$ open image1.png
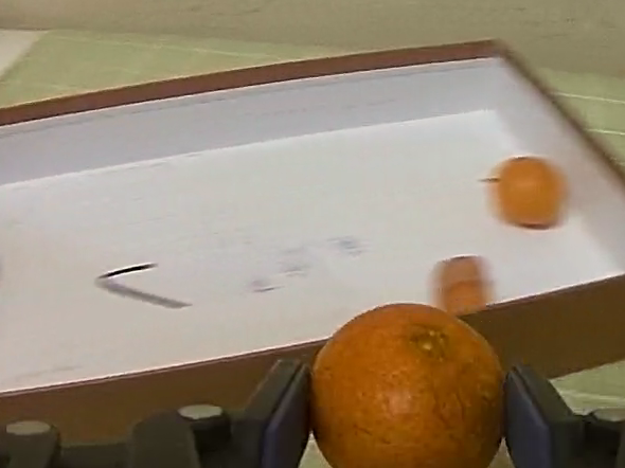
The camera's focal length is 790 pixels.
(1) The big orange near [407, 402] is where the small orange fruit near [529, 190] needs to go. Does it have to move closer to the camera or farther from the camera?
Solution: closer
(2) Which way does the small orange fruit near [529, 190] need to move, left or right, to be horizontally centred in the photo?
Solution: left
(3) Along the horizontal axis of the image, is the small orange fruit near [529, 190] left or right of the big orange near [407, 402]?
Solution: right
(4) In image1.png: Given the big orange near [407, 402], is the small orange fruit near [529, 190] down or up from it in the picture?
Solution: up
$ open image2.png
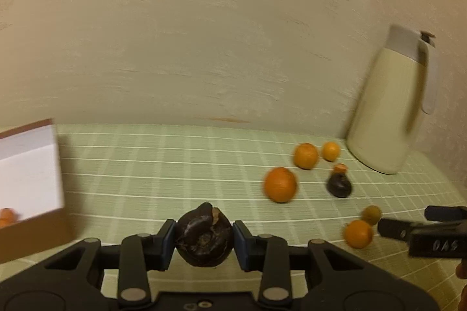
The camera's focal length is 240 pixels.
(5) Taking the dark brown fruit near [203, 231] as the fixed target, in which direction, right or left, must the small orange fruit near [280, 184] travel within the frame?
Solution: left
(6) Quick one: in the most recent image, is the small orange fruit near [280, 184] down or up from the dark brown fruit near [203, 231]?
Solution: up
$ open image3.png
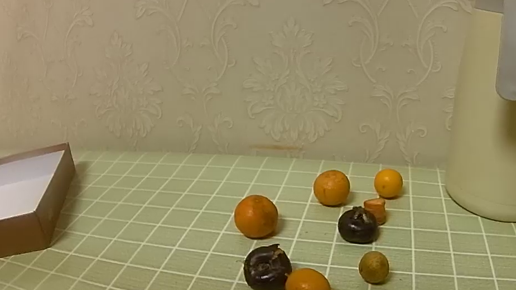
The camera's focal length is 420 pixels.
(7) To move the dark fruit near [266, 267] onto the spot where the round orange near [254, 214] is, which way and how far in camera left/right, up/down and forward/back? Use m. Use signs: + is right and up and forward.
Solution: -0.015, 0.041, 0.056
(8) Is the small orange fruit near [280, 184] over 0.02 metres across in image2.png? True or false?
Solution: True.
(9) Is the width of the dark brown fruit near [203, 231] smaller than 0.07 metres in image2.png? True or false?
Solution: True.
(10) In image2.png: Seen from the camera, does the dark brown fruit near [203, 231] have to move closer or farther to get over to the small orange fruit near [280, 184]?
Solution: farther
